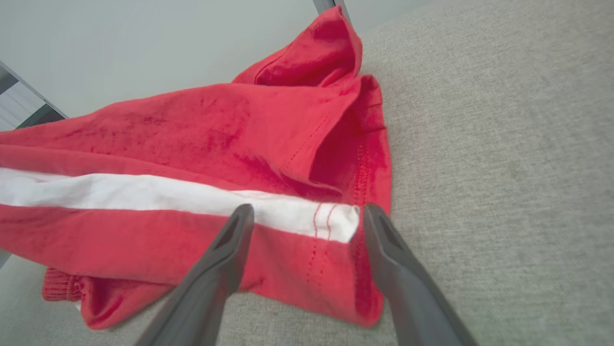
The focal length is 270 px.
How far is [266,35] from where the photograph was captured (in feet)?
2.124

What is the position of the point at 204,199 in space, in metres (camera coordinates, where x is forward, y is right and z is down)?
(0.139, -0.053, 0.014)

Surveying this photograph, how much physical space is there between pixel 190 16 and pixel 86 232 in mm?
646

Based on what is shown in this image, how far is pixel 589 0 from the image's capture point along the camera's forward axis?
0.163m

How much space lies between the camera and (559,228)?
89mm

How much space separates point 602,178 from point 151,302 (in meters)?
0.227

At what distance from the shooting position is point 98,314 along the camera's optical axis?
0.533 ft

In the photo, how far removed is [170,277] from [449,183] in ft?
0.495

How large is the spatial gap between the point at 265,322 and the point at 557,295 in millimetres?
105

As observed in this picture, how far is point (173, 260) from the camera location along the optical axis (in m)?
0.145

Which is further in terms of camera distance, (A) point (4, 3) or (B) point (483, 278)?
(A) point (4, 3)

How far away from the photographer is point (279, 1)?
59.3 centimetres

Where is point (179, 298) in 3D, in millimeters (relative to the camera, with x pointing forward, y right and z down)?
(64, -31, 30)

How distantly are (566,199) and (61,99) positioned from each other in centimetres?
124.5

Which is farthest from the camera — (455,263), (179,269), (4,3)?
(4,3)

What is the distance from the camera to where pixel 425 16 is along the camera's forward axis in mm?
259

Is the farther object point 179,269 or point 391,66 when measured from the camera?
point 391,66

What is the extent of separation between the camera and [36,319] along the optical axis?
220mm

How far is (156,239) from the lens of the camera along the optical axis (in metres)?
0.146

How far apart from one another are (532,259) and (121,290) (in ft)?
0.714

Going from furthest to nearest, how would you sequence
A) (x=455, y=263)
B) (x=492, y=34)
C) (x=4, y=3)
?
(x=4, y=3) → (x=492, y=34) → (x=455, y=263)

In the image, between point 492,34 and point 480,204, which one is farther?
point 492,34

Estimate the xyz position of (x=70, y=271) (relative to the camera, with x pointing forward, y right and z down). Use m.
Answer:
(0.156, -0.145, 0.060)
